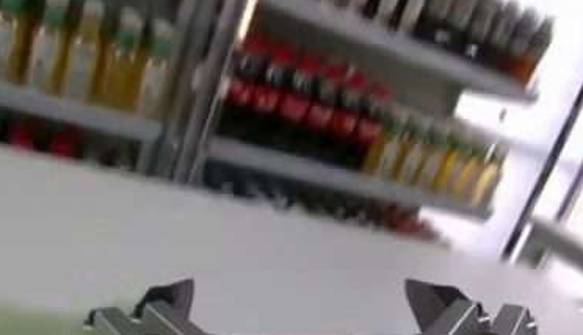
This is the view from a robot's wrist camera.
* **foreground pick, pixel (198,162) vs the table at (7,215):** The table at (7,215)
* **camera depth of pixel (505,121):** 2185mm
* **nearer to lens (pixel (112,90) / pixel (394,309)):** Pixel (394,309)
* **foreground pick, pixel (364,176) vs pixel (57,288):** Pixel (57,288)
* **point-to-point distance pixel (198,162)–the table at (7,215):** 647mm
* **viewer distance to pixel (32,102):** 987mm
